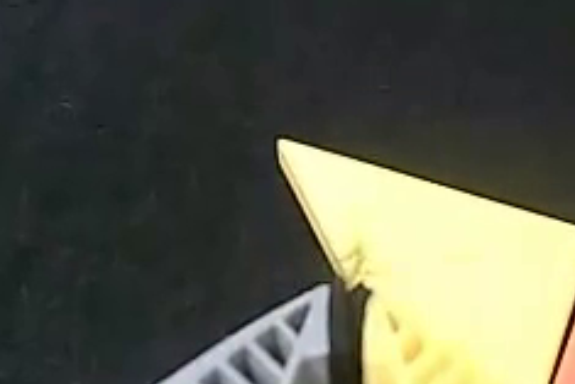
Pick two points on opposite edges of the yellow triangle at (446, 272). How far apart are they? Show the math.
True size ≈ 5.2 cm
Endpoints: (315, 232), (570, 310)
Size in pixels = √((570 − 315)² + (310 − 232)²) = 267 px
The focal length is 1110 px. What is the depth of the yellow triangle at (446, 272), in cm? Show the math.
Distance from the camera = focal length × true size / size in pixels = 1110 × 5.2 / 267 = 21.6 cm
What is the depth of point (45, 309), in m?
0.212
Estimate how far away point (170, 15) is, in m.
0.265
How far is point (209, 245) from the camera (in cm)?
22.3
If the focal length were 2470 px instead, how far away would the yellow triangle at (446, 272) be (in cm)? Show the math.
Distance from the camera = focal length × true size / size in pixels = 2470 × 5.2 / 267 = 48.1 cm
